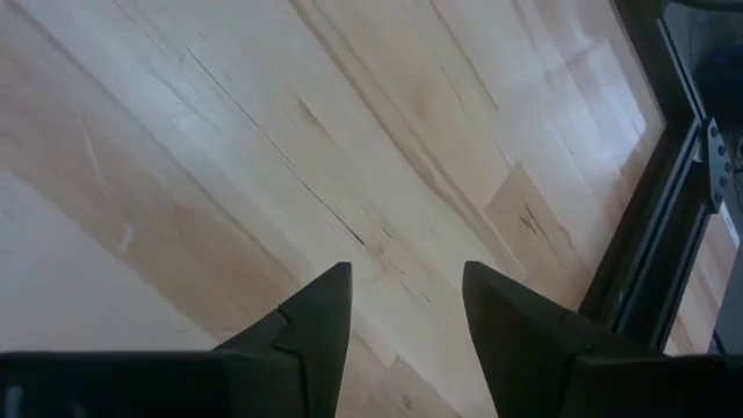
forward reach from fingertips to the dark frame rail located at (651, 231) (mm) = 157
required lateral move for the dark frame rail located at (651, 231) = right
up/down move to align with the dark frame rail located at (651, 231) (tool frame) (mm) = down 55
